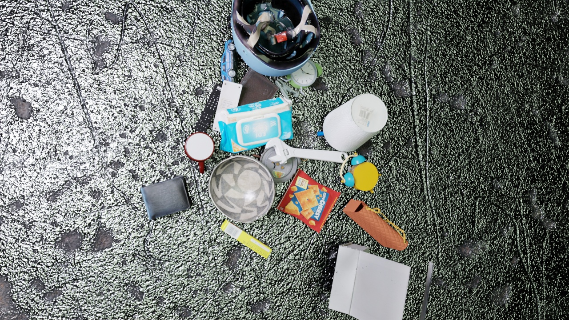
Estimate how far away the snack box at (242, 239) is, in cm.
110.2
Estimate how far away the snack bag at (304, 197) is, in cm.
114.8
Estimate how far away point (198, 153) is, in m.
1.016
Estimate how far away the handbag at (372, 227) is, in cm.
116.2
